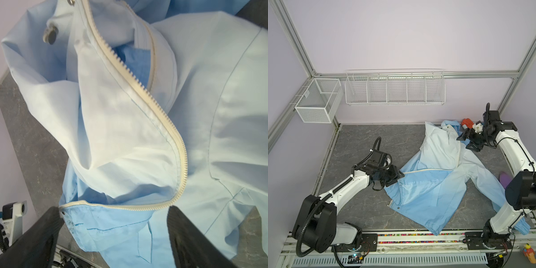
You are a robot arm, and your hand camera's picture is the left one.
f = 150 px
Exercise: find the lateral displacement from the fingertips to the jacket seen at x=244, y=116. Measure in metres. 0.150 m to the right
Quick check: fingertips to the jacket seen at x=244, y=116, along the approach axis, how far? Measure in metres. 0.094 m
